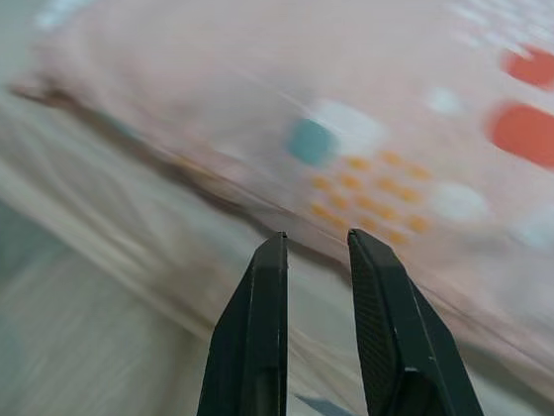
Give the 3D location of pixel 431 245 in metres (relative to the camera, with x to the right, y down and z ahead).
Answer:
(0.076, 0.018, 0.198)

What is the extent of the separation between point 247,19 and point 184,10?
0.154 feet

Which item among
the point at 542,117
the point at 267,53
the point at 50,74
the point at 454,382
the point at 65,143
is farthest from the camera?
the point at 65,143

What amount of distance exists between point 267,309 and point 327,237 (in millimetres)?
154

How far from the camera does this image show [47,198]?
1.336 feet

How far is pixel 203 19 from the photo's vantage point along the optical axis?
25.3 centimetres

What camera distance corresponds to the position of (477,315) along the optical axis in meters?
0.198

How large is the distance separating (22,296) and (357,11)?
33.57 inches

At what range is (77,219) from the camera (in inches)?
15.42

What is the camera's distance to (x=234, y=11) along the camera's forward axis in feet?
0.821

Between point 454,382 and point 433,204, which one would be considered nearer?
point 454,382

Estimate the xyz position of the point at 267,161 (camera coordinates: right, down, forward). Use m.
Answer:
(-0.005, -0.026, 0.227)

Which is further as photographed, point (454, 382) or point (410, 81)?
point (410, 81)

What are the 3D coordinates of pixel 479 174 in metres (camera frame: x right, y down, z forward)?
(0.096, -0.016, 0.190)

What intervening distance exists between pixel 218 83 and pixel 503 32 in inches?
6.38

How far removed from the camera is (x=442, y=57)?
0.691ft

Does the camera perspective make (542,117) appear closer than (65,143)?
Yes

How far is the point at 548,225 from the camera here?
18.1cm

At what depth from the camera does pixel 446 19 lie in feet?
0.738

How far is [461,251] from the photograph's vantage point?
0.633ft

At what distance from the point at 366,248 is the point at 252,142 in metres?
0.143

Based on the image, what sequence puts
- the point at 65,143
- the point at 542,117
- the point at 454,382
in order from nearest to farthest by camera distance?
the point at 454,382
the point at 542,117
the point at 65,143

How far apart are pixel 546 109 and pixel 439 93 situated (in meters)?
0.050
